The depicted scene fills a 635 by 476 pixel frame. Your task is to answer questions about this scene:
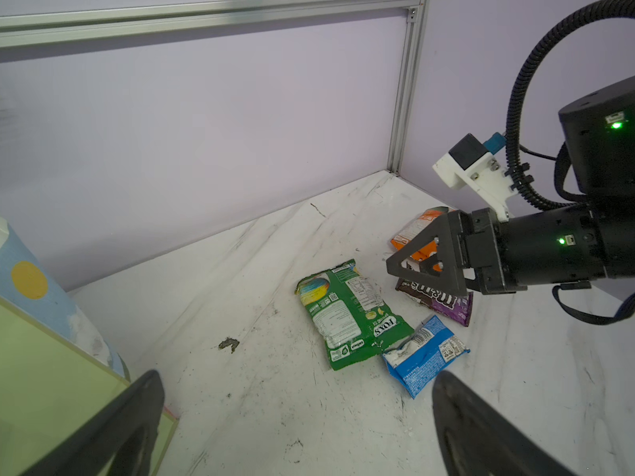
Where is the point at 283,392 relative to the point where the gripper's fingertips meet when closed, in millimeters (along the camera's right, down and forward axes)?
(-40, 147, 269)

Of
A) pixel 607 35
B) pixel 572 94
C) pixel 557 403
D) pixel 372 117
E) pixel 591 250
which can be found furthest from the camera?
pixel 372 117

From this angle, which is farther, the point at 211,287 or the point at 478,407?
the point at 211,287

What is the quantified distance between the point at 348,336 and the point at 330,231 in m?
0.269

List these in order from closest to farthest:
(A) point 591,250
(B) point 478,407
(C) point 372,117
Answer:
(B) point 478,407
(A) point 591,250
(C) point 372,117

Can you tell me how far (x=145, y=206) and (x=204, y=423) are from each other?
15.90 inches

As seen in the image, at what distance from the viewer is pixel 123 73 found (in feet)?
1.343

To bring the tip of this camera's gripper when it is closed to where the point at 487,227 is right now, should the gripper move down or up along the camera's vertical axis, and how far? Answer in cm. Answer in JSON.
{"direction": "up", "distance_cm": 5.8}

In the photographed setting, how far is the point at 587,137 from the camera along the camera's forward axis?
19.0 centimetres

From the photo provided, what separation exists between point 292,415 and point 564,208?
350 mm

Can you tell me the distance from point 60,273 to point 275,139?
1.684 ft

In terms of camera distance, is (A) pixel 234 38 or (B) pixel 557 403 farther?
(A) pixel 234 38

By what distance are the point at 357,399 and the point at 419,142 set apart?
659 mm

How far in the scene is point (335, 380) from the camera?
14.79 inches

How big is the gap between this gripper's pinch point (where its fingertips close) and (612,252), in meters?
0.237

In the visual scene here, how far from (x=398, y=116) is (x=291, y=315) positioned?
614mm

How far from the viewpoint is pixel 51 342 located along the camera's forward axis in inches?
7.60

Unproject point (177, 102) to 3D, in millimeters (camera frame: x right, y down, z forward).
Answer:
(-257, -232, 472)

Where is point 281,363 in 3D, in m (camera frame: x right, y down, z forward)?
(-0.054, 0.173, 0.394)

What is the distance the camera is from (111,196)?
1.596 feet

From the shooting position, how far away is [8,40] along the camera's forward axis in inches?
12.26

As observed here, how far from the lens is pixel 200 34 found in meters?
0.438

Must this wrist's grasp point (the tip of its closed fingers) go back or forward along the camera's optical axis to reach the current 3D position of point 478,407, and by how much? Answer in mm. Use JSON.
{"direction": "back", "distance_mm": 17}

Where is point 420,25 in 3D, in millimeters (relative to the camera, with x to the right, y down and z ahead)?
(241, -470, 642)

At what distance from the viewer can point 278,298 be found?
478 mm

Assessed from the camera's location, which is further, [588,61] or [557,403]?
[588,61]

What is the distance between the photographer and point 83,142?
1.393 feet
